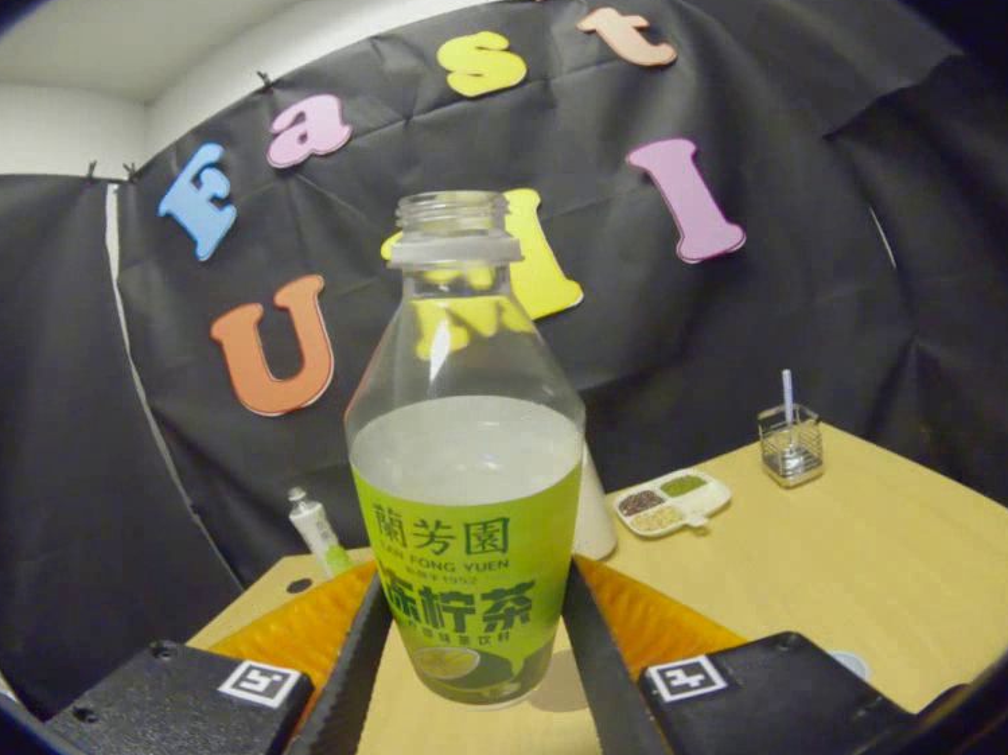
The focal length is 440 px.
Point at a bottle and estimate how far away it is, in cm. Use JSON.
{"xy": [463, 409], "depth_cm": 9.2}
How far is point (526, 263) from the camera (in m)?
0.74
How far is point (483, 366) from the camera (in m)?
0.10
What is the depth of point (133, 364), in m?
0.82
